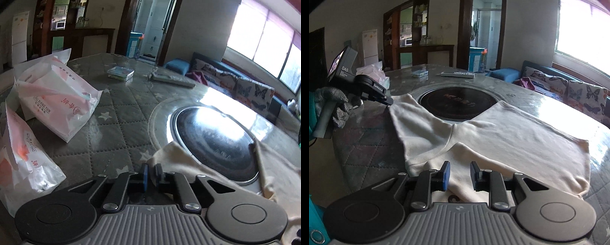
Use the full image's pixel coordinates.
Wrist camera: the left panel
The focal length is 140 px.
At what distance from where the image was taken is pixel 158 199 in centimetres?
14.5

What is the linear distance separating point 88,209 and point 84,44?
2741mm

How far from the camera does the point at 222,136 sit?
291 millimetres

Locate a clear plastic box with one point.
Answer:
(120, 74)

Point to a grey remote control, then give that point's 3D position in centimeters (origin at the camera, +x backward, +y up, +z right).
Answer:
(173,80), at (-44.5, 17.1, 7.4)

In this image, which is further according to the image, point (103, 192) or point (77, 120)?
point (77, 120)

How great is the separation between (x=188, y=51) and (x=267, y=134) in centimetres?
174.1

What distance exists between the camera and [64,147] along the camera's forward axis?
171 mm

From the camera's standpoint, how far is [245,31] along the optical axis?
5.391ft

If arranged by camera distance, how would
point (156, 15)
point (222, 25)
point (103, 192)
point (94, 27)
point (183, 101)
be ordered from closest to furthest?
point (103, 192) → point (183, 101) → point (222, 25) → point (94, 27) → point (156, 15)

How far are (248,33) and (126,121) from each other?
9.711 feet

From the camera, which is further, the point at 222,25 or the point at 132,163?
the point at 222,25

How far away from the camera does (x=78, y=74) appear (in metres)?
0.357

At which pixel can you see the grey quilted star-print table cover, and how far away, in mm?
(113, 136), 211 mm

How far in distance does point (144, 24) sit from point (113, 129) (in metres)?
4.300

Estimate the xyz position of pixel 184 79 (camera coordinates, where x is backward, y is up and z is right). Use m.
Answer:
(-0.467, 0.187, 0.121)

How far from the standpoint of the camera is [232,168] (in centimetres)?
22.4

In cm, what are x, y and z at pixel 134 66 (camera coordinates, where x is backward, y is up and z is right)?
(-50.1, 25.3, -6.6)

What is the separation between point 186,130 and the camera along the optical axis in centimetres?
27.2

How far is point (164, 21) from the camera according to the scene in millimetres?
3061
